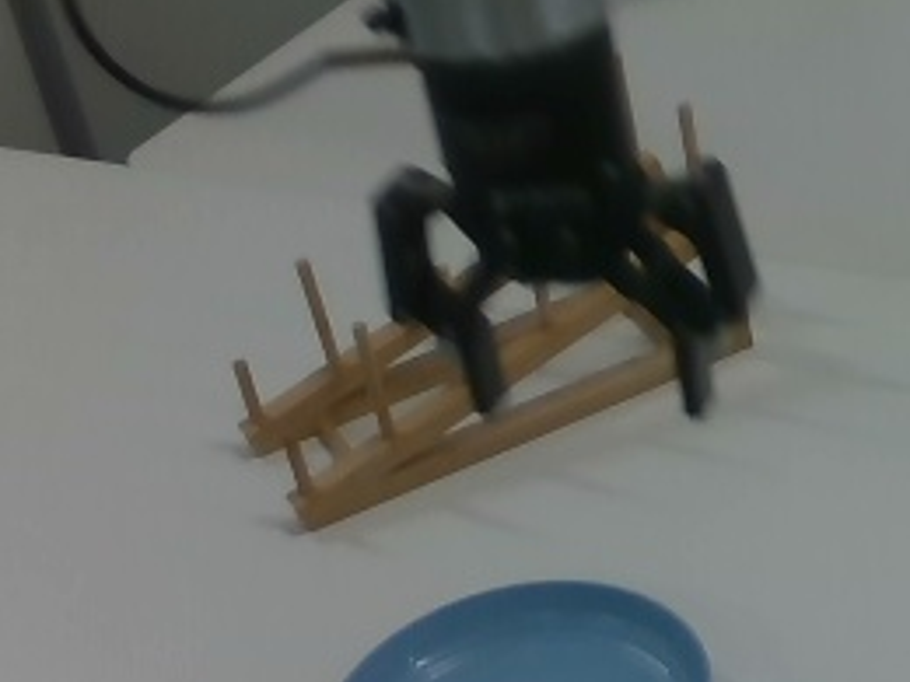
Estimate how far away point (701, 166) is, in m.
0.811
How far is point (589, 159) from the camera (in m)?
0.790
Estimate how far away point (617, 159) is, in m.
0.801
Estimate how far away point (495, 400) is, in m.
0.883
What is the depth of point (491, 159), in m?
0.783
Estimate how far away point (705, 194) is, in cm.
79.9
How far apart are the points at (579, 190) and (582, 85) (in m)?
0.048
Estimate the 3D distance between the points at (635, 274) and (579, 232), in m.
0.027
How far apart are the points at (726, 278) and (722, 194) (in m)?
0.033
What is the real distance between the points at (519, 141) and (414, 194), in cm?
8.0
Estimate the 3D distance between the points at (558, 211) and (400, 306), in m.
0.087
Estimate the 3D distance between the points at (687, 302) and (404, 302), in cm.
11.8
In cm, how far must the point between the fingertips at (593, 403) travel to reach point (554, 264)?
7.1
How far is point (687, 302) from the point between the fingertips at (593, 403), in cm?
7.1
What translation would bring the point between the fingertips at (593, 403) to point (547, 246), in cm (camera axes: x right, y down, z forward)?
-1.4, -6.2, -4.7
